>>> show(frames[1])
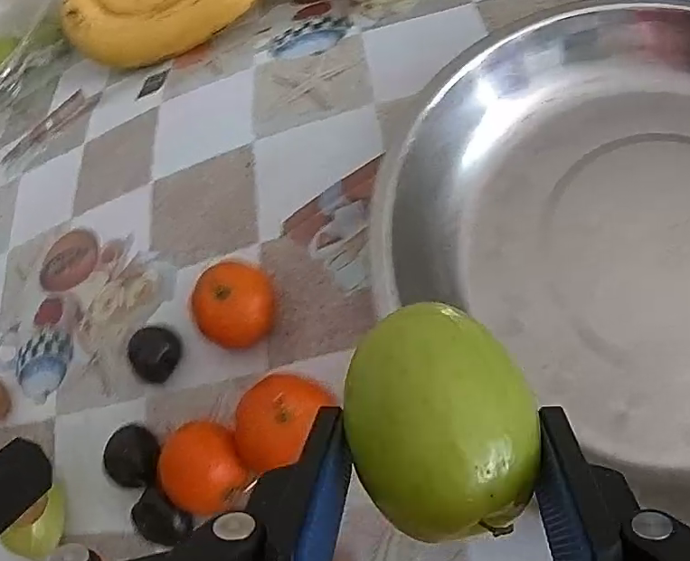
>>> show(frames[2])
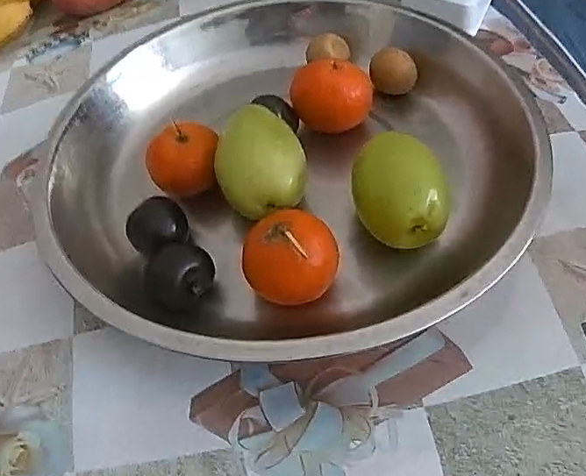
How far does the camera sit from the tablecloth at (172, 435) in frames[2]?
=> 18.5 centimeters
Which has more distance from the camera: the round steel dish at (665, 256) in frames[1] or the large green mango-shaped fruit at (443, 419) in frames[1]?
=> The round steel dish
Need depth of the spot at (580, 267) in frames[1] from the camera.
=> 20.2 centimeters
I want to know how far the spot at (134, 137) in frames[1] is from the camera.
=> 32.7 centimeters
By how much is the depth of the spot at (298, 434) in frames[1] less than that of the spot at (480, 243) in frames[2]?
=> 2.9 centimeters
